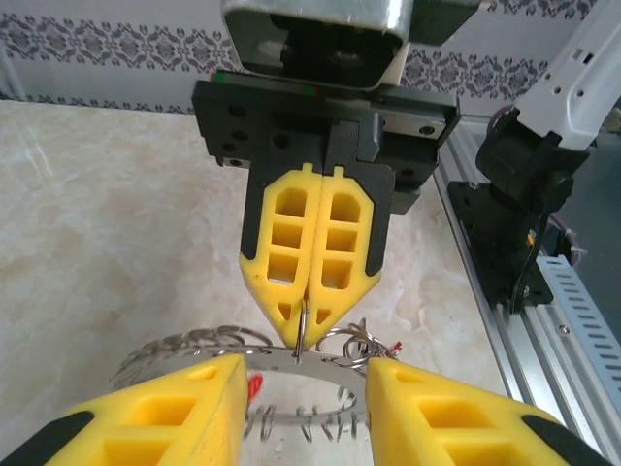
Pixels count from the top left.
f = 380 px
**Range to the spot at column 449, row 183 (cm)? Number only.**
52.7

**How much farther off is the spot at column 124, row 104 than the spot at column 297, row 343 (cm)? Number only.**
56.4

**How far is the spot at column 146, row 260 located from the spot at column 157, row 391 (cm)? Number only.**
36.1

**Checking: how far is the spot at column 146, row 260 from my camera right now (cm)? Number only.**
40.5

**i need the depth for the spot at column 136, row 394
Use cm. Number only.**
7.1

